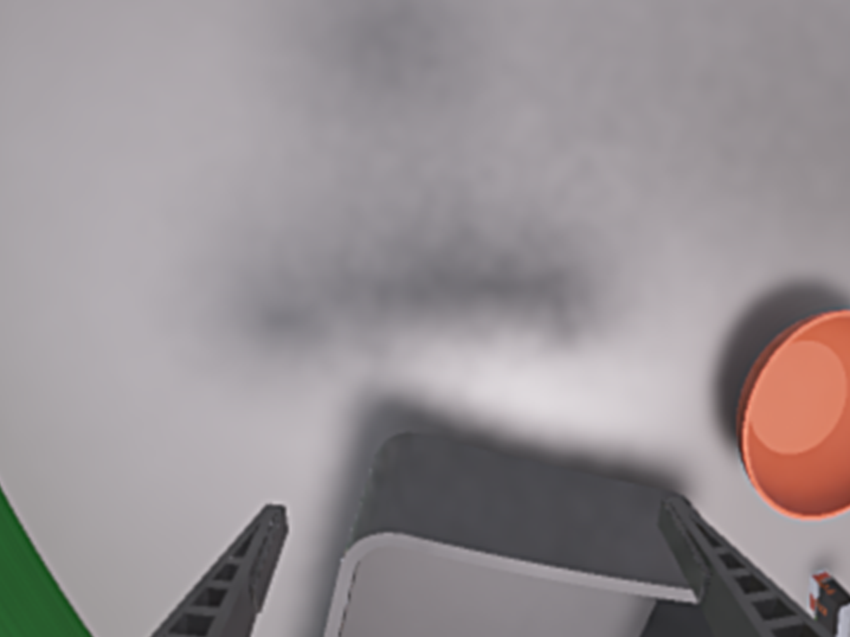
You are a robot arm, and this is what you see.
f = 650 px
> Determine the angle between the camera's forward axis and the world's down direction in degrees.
9 degrees
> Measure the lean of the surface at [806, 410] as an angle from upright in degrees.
90 degrees
